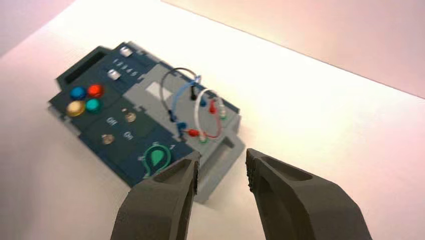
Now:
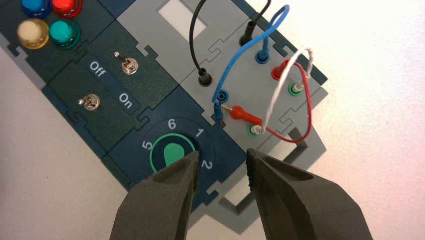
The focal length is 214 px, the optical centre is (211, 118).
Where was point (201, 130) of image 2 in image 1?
[173, 145]
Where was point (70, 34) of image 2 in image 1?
[97, 105]
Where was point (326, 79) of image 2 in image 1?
[238, 109]
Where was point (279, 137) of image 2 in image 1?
[217, 142]
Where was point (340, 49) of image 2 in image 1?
[255, 98]
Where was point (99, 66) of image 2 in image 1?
[113, 119]
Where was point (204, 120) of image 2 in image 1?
[174, 139]
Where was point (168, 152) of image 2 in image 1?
[154, 155]
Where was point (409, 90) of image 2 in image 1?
[301, 115]
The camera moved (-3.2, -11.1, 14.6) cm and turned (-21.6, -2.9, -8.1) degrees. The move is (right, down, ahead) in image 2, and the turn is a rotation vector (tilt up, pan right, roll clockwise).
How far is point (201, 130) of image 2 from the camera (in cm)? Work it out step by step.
Match in image 1: (173, 145)
Lens distortion: small
Corrected for the turn = (173, 145) rotated by (21.6, 2.9, 8.1) degrees = (186, 58)
Parallax in y = 58 − 130 = -72 px
Pixels from centre = 58 − 118 = -60 px
Depth = (focal length × move down − pixels from centre × move ahead) / parallax = (214 × (-11.1) − (-60) × 14.6) / (-72) = (-2375.4 − (-876)) / (-72) = -1499.4 / (-72) = 20.8 cm
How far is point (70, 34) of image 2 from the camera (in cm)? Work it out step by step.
Match in image 1: (97, 105)
Lens distortion: small
Corrected for the turn = (97, 105) rotated by (21.6, 2.9, 8.1) degrees = (108, 2)
Parallax in x = 108 − 70 = 38 px
Pixels from centre = 108 − 211 = -103 px
Depth = (focal length × move right − pixels from centre × move ahead) / parallax = (214 × (-3.2) − (-103) × 14.6) / 38 = (-684.8 − (-1503.8)) / 38 = 819 / 38 = 21.6 cm
